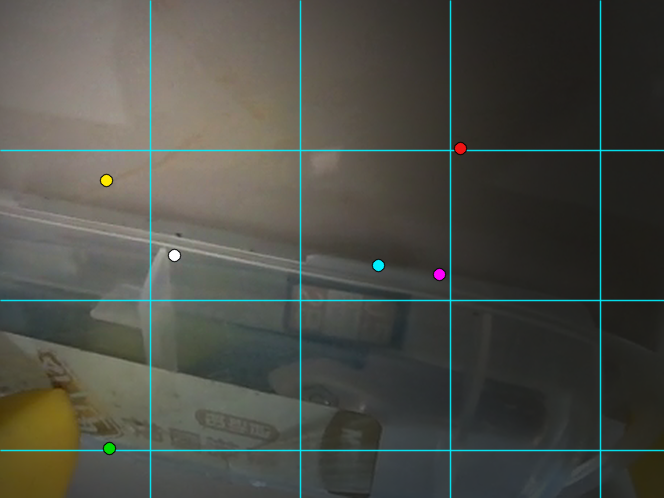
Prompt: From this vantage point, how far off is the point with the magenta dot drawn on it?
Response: 0.086 metres

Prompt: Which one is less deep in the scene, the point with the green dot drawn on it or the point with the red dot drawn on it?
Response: the point with the red dot drawn on it

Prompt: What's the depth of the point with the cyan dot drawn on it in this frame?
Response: 0.086 metres

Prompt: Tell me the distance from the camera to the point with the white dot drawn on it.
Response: 0.085 metres

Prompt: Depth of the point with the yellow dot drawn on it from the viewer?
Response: 0.090 metres

